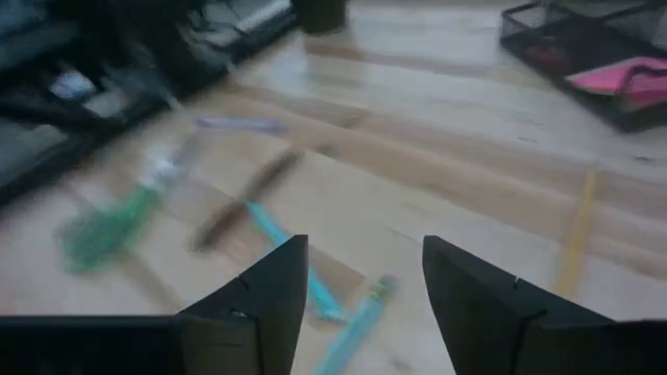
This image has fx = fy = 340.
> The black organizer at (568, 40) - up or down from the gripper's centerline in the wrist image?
up
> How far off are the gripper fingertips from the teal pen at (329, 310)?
about 4.9 in
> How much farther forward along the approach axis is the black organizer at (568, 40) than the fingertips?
about 10.9 in
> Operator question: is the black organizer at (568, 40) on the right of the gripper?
yep
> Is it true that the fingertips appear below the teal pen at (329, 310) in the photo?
nope
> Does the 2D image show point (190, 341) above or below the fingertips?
below
